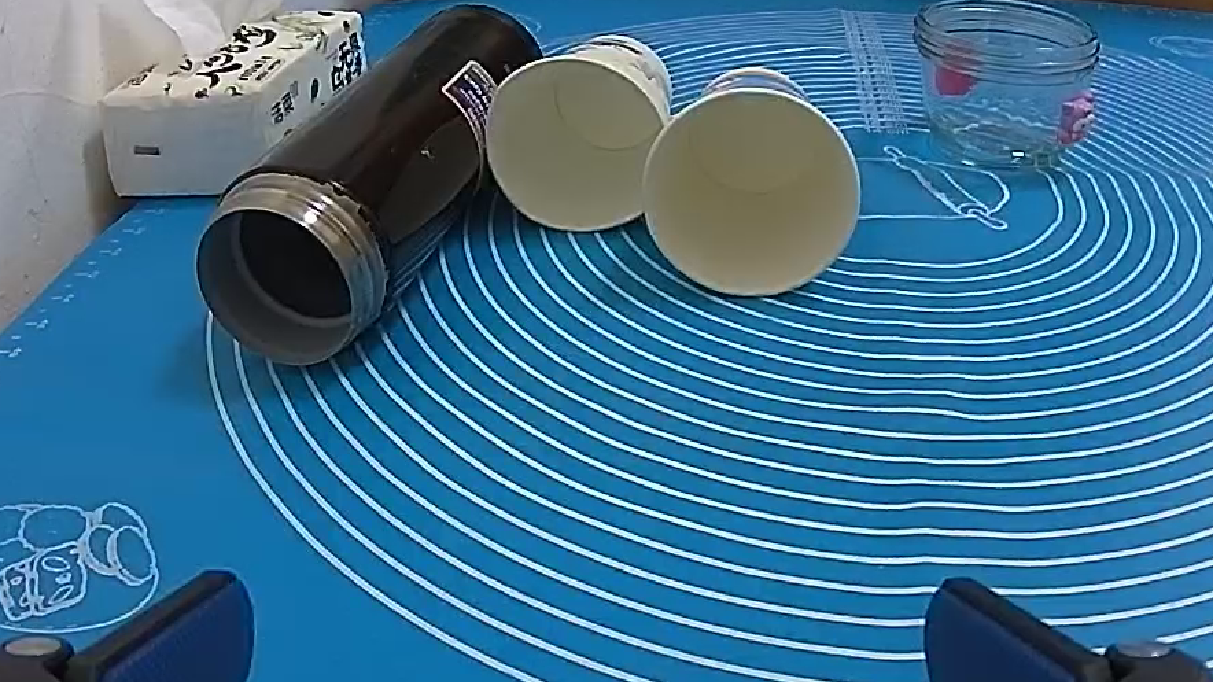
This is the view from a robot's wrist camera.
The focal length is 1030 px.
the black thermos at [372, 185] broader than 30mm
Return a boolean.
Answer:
true
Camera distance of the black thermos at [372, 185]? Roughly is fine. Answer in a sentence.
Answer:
The camera is separated from the black thermos at [372, 185] by 31cm.
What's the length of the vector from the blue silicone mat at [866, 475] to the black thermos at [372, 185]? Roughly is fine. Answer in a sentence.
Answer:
In the real scene, the blue silicone mat at [866, 475] and the black thermos at [372, 185] are separated by 17cm, point to point.
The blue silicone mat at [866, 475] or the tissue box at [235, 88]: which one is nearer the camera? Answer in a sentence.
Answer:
Of the blue silicone mat at [866, 475] and the tissue box at [235, 88], nearest the camera position is the blue silicone mat.
